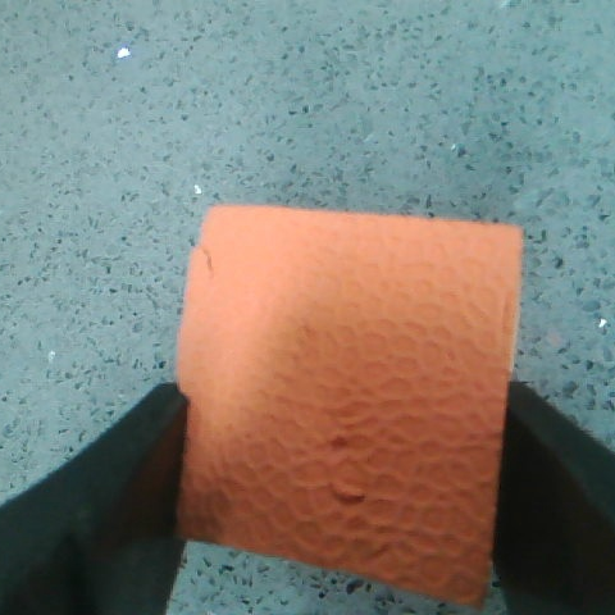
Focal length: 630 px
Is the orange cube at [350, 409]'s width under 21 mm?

no

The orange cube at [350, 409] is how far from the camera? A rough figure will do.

roughly 100 mm

